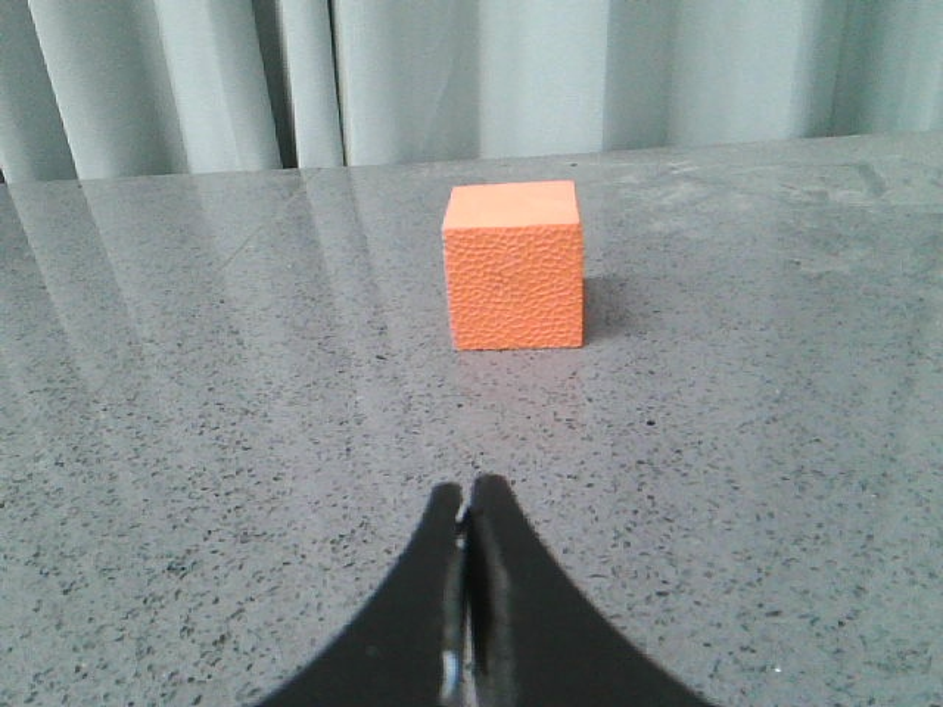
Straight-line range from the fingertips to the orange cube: twenty centimetres.
